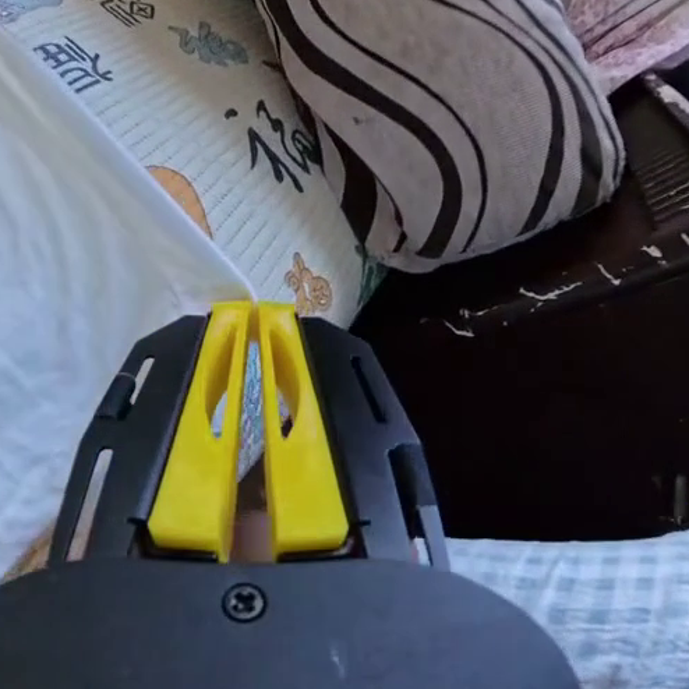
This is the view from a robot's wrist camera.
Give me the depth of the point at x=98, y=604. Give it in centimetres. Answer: 4.2 cm
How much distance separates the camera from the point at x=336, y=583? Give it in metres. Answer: 0.053 m
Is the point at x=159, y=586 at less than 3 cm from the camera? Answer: no
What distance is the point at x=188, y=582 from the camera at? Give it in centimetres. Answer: 4.9 cm
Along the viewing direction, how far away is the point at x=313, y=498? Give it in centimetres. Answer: 7.1 cm
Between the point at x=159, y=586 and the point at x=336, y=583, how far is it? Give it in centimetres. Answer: 2.5 cm
